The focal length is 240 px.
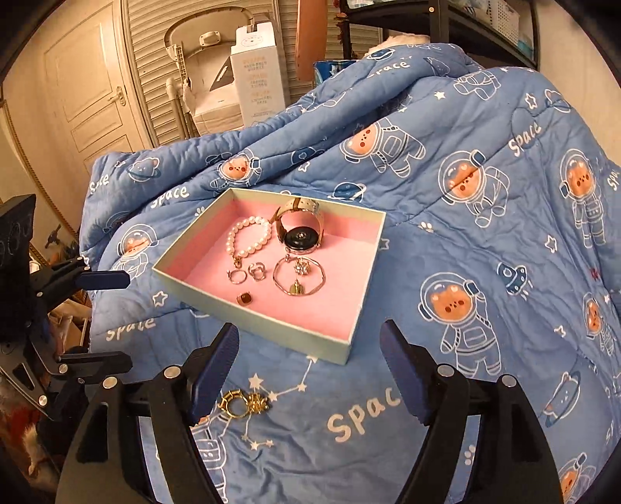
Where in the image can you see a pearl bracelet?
(248,239)

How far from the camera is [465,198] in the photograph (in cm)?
24.7

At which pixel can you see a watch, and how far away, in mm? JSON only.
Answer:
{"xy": [301, 229], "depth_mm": 277}

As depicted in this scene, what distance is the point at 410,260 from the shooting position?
0.807ft

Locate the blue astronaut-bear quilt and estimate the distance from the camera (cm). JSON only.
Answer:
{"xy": [485, 233], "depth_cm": 24.2}

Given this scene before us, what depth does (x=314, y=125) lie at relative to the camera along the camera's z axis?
301mm

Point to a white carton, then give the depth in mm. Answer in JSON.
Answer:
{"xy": [260, 74], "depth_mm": 428}

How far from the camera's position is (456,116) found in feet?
0.682

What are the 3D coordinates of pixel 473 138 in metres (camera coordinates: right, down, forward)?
(0.200, -0.151, 0.212)

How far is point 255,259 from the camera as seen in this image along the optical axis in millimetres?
265

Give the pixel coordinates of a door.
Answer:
[97,89]

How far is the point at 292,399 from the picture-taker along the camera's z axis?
0.163m

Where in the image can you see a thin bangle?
(299,277)

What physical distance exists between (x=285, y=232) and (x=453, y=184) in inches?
8.76

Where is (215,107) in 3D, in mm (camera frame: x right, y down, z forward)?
(-463, -750, 914)

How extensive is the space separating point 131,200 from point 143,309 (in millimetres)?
197

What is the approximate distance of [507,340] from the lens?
6.45 inches

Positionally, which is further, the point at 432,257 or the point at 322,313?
the point at 432,257

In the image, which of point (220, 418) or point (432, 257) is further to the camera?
point (432, 257)

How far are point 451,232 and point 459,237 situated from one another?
1.3 cm

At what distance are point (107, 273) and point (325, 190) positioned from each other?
0.990ft

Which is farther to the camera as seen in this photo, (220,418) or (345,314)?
(345,314)

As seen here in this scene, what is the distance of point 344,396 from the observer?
161mm
